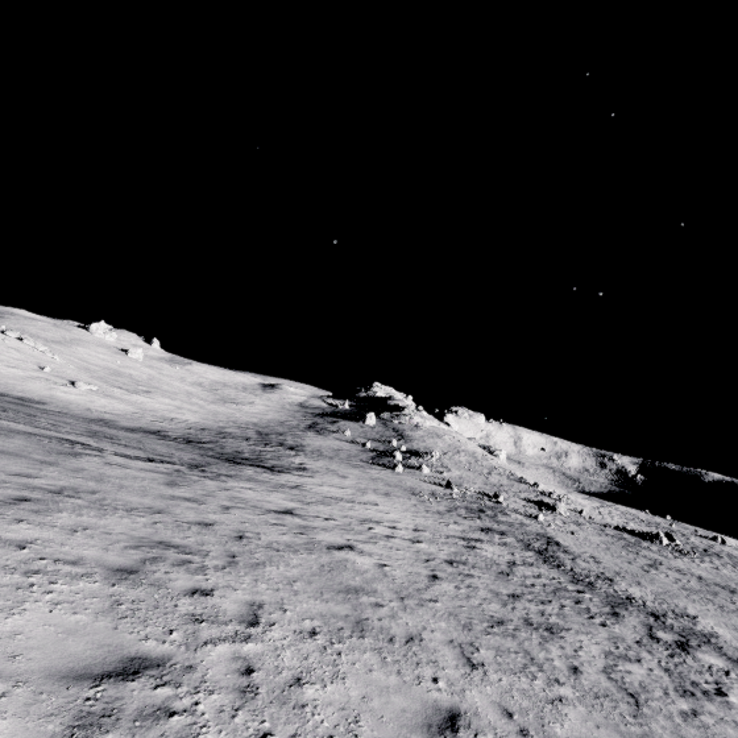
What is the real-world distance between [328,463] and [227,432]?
1264 centimetres

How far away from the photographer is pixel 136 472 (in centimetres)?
1402

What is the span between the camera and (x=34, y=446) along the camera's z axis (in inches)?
505

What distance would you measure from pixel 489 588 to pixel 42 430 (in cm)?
1702

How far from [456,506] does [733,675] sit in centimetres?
2260

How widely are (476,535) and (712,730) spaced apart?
50.9 feet

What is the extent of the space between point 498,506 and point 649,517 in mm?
53391

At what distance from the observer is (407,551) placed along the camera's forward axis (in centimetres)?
1557

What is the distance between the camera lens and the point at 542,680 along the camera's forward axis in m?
8.42

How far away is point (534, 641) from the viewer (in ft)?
34.7

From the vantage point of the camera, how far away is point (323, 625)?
756cm

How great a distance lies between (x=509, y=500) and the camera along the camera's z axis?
5182 centimetres

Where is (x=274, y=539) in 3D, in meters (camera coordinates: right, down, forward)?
(-2.57, 4.66, 11.72)

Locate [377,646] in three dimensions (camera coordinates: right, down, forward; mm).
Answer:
(148, 4749, 7441)

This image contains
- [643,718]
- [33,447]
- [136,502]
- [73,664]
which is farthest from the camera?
[33,447]

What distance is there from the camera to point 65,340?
232 feet

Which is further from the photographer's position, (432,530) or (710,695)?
(432,530)

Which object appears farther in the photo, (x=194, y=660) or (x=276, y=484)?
(x=276, y=484)

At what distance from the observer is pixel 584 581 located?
66.0 ft

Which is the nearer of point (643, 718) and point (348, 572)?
point (643, 718)

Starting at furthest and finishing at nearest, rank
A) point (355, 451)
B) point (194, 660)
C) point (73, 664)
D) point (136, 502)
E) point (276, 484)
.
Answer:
point (355, 451) → point (276, 484) → point (136, 502) → point (194, 660) → point (73, 664)

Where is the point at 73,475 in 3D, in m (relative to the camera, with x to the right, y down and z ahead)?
(-7.71, 2.77, 11.08)

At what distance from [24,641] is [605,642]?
45.2ft
